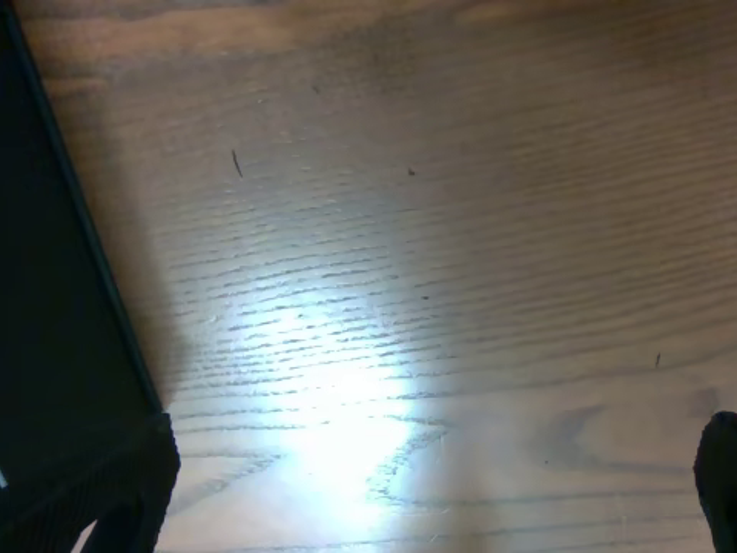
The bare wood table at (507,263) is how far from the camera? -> 0.216 m.
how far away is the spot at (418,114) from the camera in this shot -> 0.198 m.
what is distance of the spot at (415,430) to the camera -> 0.247 m.
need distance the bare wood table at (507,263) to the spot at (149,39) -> 0.168 m.
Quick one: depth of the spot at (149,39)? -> 0.195 m.
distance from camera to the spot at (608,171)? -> 0.201 m.
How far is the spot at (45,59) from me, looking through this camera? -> 0.199 m.
